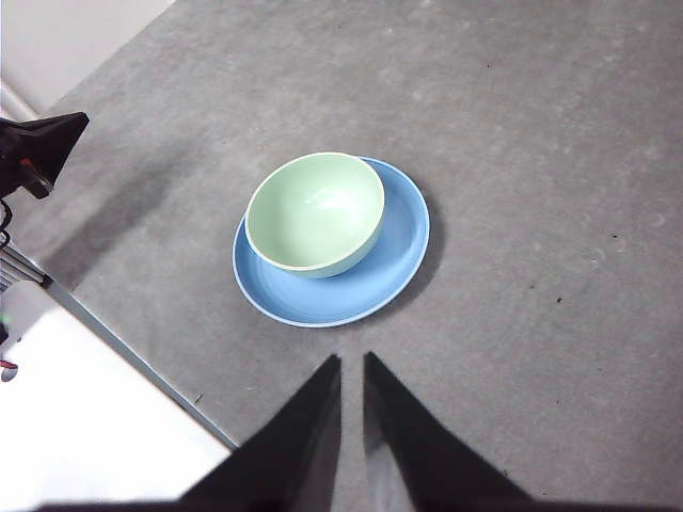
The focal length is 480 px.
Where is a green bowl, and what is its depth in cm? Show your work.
Pixel: (314, 213)
Endpoints: (245, 214), (382, 214)
Size in the image = 382 - 245 = 137 px
Real size ~ 13.2 cm
Depth = focal length * real size / size in the image = 480 * 13.2 / 137 = 46.2 cm
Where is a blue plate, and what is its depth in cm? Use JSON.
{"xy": [300, 301], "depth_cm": 45.5}
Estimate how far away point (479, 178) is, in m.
0.487
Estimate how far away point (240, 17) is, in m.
0.736
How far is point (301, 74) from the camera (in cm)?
63.5
